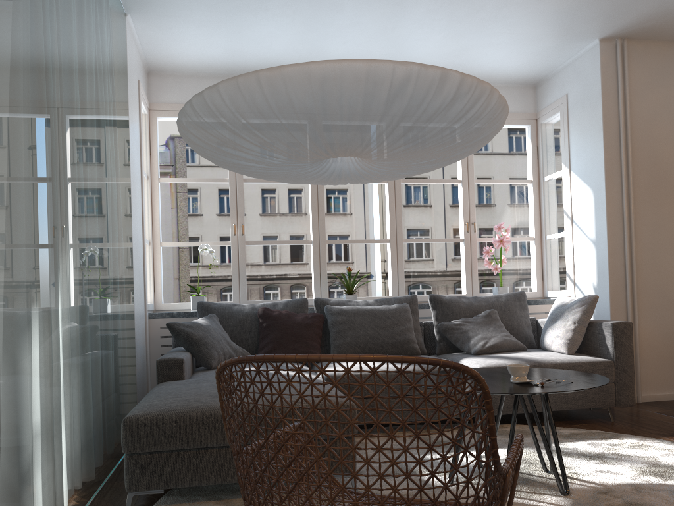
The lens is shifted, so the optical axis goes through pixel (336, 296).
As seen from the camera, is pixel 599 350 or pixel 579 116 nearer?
pixel 599 350

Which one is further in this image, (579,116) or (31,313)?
(579,116)

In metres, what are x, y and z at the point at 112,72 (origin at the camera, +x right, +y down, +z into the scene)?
(-1.29, -1.29, 3.35)

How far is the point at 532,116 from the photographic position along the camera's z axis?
17.6 ft

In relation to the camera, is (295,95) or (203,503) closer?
(295,95)

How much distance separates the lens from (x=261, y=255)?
60.3m

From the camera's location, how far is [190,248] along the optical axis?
61107 millimetres

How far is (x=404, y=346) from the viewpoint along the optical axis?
13.7 feet

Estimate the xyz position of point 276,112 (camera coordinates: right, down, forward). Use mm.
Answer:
(-217, -664, 2096)

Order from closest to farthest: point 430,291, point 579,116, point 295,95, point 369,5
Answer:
point 295,95
point 369,5
point 579,116
point 430,291

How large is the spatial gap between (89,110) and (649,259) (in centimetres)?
403

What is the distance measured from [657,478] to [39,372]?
2540 mm

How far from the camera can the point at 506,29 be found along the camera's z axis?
13.9 ft

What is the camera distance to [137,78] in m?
4.28

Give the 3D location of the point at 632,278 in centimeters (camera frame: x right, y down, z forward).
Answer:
(227, -14, 447)

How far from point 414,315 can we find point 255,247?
56.9m

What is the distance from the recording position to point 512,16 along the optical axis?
13.3 feet

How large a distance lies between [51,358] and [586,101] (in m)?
4.33

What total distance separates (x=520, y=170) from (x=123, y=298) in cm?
5336

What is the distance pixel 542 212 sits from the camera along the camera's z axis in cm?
535

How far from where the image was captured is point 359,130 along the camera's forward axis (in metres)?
2.18

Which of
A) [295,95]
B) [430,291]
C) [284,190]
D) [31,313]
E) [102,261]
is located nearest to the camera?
[31,313]

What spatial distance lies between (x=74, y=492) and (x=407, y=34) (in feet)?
12.1
